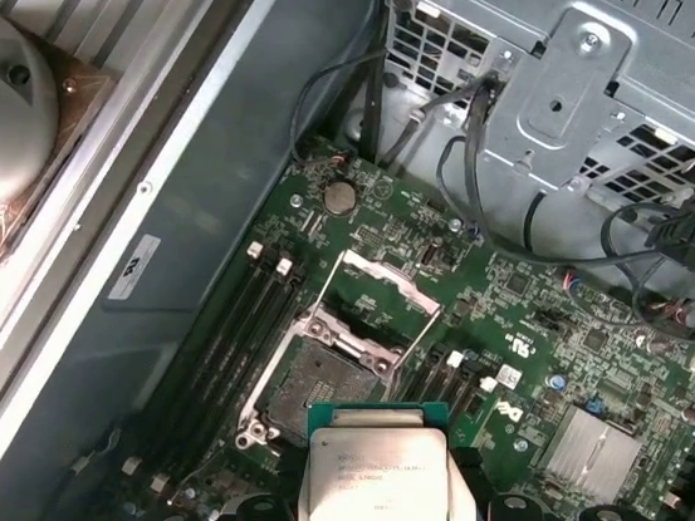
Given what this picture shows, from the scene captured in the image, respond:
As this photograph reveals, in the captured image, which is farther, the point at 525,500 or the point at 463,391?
the point at 463,391

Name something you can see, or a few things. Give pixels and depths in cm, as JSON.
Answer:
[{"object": "cpu cover", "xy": [391, 276], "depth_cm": 31.1}]

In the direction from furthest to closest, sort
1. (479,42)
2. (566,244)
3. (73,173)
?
(73,173)
(566,244)
(479,42)

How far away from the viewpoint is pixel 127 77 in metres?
0.354

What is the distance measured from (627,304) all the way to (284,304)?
0.220 m

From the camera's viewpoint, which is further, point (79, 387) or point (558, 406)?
point (558, 406)

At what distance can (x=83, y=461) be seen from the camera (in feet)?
0.877

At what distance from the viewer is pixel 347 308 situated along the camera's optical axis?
1.020 feet

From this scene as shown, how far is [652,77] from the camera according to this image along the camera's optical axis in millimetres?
237

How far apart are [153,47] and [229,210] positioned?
16.5 centimetres

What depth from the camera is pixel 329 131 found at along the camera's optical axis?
0.338 metres

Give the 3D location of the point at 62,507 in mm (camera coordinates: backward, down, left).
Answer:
(-262, 133, 153)

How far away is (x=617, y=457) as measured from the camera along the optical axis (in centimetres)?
28.9

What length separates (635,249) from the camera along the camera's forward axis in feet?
1.066

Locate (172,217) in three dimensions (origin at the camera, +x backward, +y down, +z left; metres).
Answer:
(-0.214, -0.018, 0.074)

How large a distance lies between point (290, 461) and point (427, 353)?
0.559 ft

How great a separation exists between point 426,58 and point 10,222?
29.3 cm

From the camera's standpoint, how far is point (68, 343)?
0.543ft
